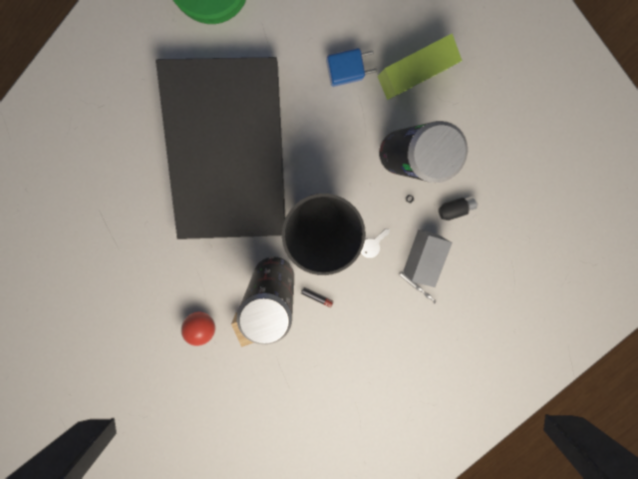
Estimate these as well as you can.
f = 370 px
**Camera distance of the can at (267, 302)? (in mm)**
Somewhere near 343 millimetres.

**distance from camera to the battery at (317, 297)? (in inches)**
Roughly 18.8 inches.

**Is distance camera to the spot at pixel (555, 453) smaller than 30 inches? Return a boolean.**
false

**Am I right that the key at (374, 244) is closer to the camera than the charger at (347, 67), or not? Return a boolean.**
false

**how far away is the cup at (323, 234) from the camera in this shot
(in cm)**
About 46.4 centimetres.

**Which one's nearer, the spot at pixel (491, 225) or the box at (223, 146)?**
The box at (223, 146), I think.

